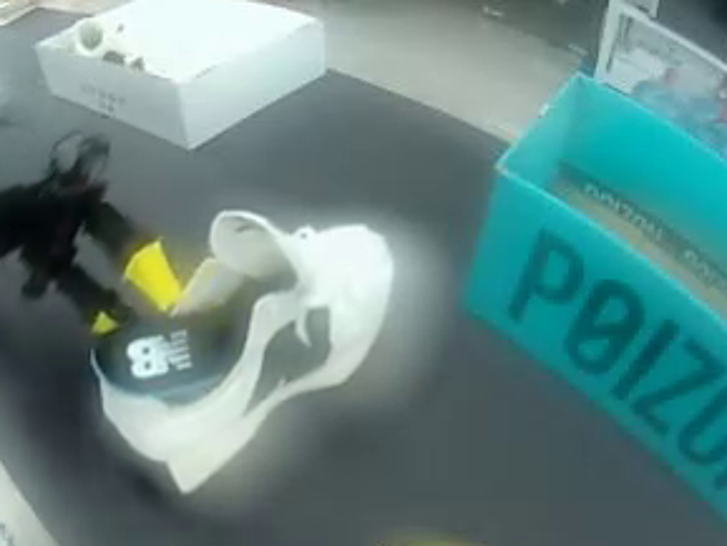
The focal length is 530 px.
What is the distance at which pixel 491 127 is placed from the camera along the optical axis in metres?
2.299

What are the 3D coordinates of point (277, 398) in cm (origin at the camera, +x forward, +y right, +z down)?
(38.0, -6.2, 9.2)

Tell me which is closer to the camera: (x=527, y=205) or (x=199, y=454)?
(x=199, y=454)

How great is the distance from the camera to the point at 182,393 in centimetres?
31.1

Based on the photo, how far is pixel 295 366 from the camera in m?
0.386

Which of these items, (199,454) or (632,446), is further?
(632,446)

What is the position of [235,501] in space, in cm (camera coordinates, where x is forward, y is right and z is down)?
(35.6, -8.9, 16.8)

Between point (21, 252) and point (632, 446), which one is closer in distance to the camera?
point (21, 252)

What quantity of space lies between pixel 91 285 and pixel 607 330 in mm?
397

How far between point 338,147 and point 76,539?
536 mm

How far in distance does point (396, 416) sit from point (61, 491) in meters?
0.278

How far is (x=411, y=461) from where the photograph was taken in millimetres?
396

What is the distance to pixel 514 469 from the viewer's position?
0.401 meters

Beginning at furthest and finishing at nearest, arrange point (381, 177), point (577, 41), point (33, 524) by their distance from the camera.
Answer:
point (577, 41), point (33, 524), point (381, 177)

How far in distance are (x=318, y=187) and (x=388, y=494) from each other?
0.358m

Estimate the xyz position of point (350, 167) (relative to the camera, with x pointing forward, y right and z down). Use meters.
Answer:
(0.644, -0.011, -0.128)

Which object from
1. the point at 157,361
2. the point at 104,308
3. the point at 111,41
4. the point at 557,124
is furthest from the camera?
the point at 111,41

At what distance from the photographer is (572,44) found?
3204 mm

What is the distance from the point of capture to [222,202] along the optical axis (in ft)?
1.908

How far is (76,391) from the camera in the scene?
0.402m

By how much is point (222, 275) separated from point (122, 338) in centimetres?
8.5

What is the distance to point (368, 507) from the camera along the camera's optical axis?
36.7cm

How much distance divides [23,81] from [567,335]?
0.992 metres
